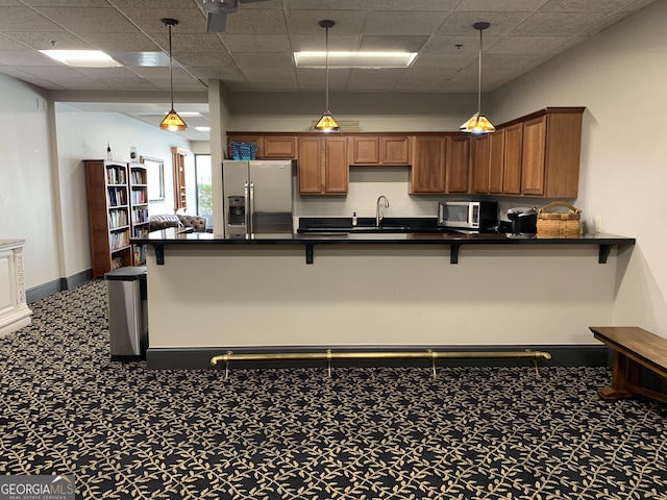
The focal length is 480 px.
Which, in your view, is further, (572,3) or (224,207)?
(224,207)

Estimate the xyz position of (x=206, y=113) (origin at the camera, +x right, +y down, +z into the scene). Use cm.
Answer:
(-208, -226, 787)

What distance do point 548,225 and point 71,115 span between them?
659 cm

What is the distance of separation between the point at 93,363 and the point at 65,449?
143cm

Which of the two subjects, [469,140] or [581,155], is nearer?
[581,155]

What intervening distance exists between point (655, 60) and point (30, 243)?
6766 millimetres

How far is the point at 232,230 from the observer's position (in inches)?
239

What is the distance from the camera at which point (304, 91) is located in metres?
6.61

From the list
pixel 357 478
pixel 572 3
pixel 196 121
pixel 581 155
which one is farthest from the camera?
pixel 196 121

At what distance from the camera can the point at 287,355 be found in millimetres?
3666

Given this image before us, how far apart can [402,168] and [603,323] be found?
145 inches

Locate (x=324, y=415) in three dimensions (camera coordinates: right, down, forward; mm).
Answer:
(-55, 1031, 2986)

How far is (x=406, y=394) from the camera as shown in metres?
3.29

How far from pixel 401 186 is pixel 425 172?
18.6 inches

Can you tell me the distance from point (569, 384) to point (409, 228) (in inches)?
143

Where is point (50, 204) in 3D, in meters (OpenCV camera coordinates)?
(-3.83, -0.61, 6.47)

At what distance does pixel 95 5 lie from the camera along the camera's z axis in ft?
11.5

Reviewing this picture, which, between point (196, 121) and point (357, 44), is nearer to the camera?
point (357, 44)

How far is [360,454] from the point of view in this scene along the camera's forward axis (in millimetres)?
2539

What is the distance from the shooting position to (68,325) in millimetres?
4984

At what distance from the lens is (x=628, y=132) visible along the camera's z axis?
12.0ft

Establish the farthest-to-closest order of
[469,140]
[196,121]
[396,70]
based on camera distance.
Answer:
[196,121] > [469,140] > [396,70]

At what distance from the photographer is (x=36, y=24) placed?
12.8ft
